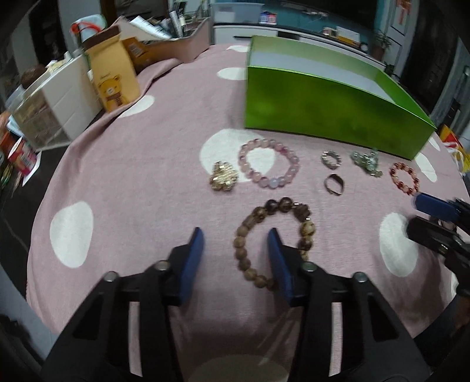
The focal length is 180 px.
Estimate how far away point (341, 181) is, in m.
0.156
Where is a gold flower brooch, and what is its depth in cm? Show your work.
Pixel: (223, 176)
Edges: (223, 191), (225, 162)
Apparent size = √((225 − 223)² + (191 − 162)²) = 29 px
True size ≈ 2.4 cm
Distance from the camera = focal length × true size ÷ apparent size = 180 × 2.4 ÷ 29 = 14.9 cm
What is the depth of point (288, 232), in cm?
13.0
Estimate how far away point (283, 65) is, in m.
0.287
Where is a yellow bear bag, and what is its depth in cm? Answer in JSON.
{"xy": [113, 79], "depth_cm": 18.8}
